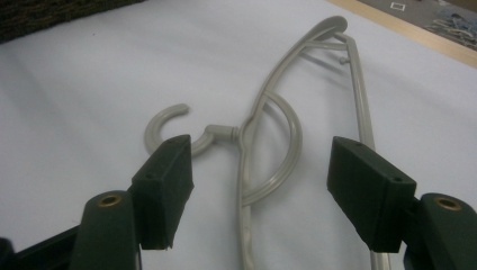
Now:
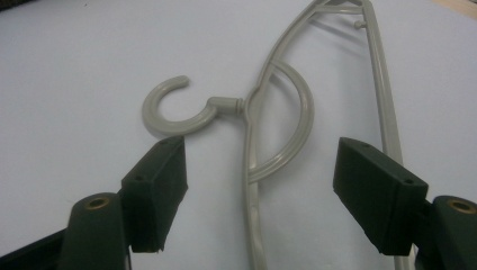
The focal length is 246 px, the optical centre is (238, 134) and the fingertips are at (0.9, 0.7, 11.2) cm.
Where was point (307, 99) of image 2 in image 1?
[296, 126]
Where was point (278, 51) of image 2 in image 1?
[271, 82]
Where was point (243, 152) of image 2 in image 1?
[237, 176]
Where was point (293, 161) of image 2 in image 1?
[284, 184]
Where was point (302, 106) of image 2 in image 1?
[291, 133]
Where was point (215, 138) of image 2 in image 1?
[212, 164]
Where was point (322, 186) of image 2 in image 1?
[310, 209]
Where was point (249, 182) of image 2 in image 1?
[243, 205]
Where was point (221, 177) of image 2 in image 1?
[216, 200]
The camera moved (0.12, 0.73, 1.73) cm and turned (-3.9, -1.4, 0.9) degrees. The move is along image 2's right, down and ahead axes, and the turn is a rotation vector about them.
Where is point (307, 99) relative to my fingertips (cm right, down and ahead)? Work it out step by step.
Same point in image 1: (296, 126)
Lens distortion: small
Corrected for the turn = (296, 126) rotated by (3.9, 1.4, -0.9) degrees = (302, 108)
Disparity in y = 108 - 99 = 9 px, too small to triangulate
Depth ≈ 18.9 cm
Right of the camera = (x - centre x) * depth / focal length = (307 - 238) * 18.9 / 246 = 5.3 cm
Down from the camera = (y - centre y) * depth / focal length = (99 - 134) * 18.9 / 246 = -2.7 cm
From the fingertips = (right, down, depth) - fingertips = (5.3, -2.7, 18.9) - (0.9, 0.7, 11.2) = (4.4, -3.4, 7.7) cm
Would closing now pinch that exact spot? no
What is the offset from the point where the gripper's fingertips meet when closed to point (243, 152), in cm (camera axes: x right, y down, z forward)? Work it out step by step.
Same point in image 1: (237, 176)
Lens distortion: small
Corrected for the turn = (237, 176) rotated by (3.9, 1.4, -0.9) degrees = (244, 159)
Disparity in y = 159 - 152 = 7 px, too small to triangulate
Depth ≈ 17.2 cm
Right of the camera = (x - centre x) * depth / focal length = (243 - 238) * 17.2 / 246 = 0.3 cm
Down from the camera = (y - centre y) * depth / focal length = (152 - 134) * 17.2 / 246 = 1.3 cm
From the fingertips = (right, down, depth) - fingertips = (0.3, 1.3, 17.2) - (0.9, 0.7, 11.2) = (-0.6, 0.6, 6.0) cm
Would closing now pinch that exact spot? no
